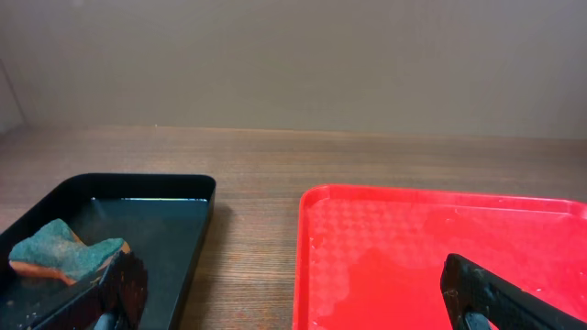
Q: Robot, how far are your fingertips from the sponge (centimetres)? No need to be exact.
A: 28 centimetres.
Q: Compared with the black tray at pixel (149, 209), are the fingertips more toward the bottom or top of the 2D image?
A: Bottom.
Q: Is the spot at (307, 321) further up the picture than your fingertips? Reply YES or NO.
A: NO.
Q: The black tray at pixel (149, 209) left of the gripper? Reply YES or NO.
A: YES.
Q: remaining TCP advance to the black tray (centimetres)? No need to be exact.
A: 24 centimetres.
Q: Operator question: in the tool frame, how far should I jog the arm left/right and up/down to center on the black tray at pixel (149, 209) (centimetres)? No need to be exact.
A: 18 centimetres left, then 14 centimetres down.
